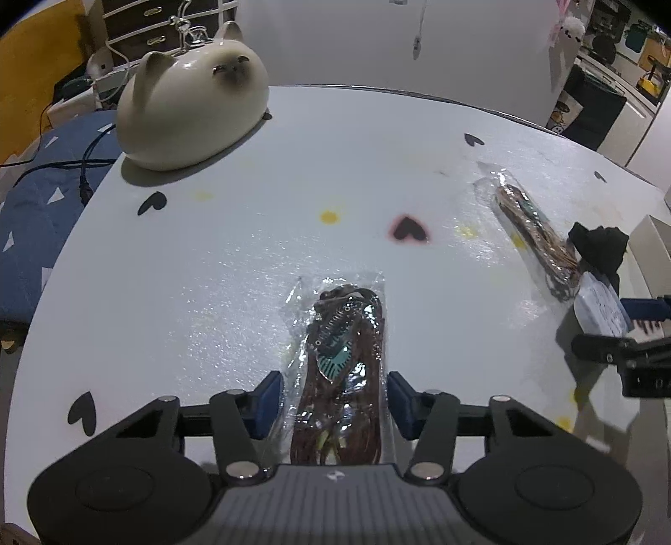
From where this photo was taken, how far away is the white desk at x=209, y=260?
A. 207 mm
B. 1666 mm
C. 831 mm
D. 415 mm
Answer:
A
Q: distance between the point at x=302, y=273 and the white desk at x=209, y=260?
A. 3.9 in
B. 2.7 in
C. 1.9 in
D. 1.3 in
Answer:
B
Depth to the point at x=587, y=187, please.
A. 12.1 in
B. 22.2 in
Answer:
A
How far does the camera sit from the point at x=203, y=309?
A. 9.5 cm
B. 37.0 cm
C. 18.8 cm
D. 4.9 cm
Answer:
C
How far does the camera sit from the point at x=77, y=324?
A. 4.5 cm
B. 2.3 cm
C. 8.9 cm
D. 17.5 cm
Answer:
D
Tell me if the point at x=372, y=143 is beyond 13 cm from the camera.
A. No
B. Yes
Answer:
B
